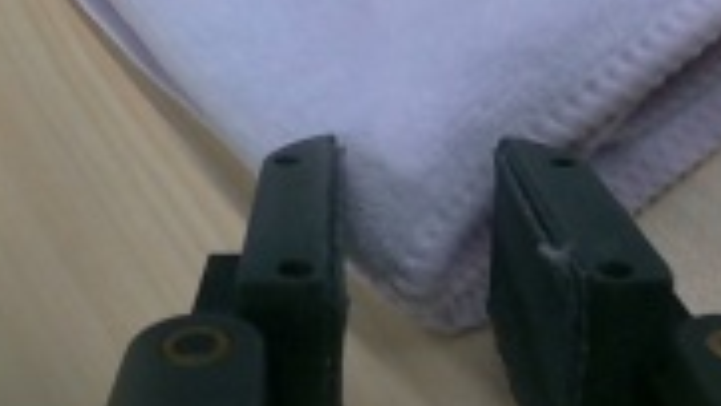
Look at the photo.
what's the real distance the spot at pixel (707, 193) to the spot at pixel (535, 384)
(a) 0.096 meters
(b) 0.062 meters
b
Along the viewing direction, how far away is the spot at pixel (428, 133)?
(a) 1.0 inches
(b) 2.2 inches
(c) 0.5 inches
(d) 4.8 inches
d
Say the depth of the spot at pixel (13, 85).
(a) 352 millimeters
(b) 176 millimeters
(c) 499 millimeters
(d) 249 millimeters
b
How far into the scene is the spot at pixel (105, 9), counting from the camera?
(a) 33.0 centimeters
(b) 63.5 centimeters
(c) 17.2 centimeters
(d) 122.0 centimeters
c
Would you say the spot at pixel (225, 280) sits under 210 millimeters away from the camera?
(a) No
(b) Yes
b
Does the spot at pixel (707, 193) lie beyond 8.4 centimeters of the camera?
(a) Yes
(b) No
a
